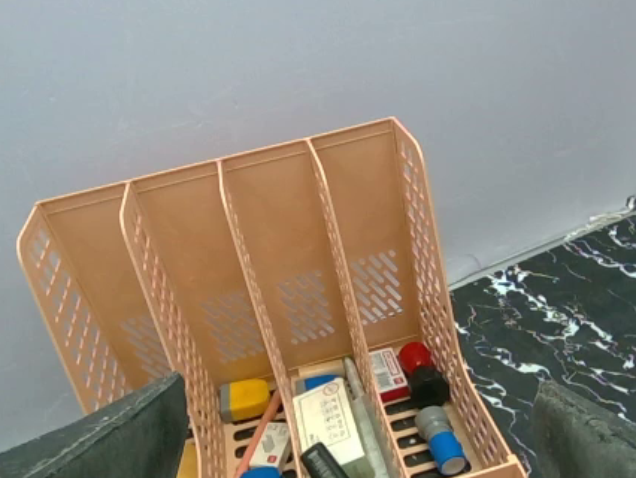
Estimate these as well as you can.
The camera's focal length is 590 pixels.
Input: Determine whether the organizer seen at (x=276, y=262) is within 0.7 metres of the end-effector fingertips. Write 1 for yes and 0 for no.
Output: 1
